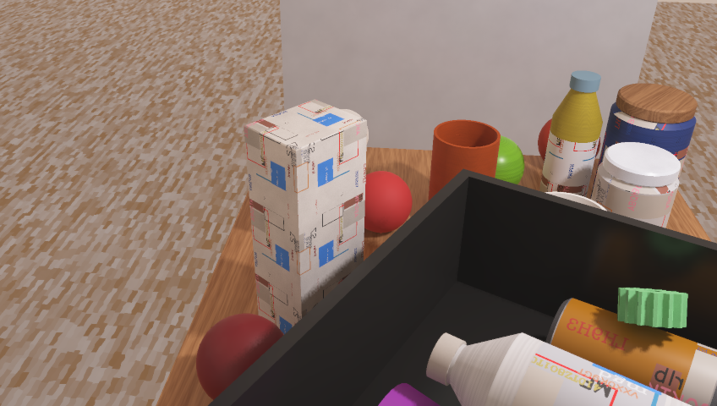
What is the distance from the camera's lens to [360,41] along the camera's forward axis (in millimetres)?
1025

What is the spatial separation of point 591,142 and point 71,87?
303.1 cm

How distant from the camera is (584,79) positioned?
2.277 ft

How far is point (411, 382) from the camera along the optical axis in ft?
1.79

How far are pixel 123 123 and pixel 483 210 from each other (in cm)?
256.6

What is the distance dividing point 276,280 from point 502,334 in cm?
20.6

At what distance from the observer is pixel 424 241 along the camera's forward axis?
0.55 m

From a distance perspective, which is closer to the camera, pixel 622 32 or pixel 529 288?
pixel 529 288

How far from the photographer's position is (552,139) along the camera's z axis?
2.413 feet

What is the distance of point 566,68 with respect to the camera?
102.2 centimetres

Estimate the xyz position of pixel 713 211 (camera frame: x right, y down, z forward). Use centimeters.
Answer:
(124.0, 3.1, 235.5)

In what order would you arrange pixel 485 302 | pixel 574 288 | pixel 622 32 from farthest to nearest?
1. pixel 622 32
2. pixel 485 302
3. pixel 574 288

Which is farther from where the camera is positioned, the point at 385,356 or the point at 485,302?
the point at 485,302

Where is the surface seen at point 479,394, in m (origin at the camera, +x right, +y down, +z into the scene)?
(0.069, 0.109, 0.385)

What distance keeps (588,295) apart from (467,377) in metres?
0.23

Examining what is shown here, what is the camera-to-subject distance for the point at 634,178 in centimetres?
63.6

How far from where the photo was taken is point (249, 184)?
21.01 inches
